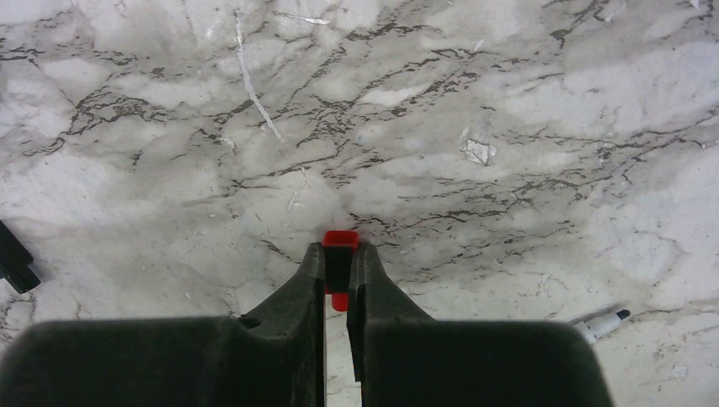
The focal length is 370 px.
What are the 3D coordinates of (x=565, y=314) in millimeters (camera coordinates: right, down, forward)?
(87, 46, 156)

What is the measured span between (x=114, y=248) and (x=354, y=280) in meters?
0.124

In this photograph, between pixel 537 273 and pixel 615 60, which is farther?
pixel 537 273

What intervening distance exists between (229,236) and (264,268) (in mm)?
21

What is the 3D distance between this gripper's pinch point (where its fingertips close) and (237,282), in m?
0.054

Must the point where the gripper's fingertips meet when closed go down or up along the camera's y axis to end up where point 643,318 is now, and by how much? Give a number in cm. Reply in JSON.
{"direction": "down", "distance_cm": 2.9}

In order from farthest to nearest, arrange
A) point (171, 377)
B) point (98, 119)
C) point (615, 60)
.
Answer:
point (98, 119) → point (615, 60) → point (171, 377)

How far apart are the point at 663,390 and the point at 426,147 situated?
0.162 metres

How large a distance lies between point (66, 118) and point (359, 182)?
115mm

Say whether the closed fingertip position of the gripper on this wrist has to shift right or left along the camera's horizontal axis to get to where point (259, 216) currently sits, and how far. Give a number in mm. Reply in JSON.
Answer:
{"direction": "left", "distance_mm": 35}

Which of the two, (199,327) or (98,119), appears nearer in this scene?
(199,327)

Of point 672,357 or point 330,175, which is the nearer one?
point 330,175

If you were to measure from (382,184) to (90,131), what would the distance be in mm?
115

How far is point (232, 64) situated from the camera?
0.411 ft

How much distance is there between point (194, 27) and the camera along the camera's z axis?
0.121 metres

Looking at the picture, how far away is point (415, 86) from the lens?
0.123 m

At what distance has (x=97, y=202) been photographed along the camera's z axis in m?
0.154

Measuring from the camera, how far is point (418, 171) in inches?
5.32

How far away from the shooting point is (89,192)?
152mm

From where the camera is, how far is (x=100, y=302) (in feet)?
0.584

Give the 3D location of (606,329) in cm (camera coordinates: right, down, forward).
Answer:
(10.1, 5.1, 15.0)

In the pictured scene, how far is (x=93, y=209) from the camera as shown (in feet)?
0.510

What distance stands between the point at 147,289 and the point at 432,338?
17.8 cm

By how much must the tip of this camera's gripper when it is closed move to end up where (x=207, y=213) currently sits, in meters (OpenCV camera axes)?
(-0.057, -0.015, 0.002)

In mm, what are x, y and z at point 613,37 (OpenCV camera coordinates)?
(77, -52, 111)

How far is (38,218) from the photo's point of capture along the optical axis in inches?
6.31

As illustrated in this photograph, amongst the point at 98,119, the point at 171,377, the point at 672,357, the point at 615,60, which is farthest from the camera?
the point at 672,357
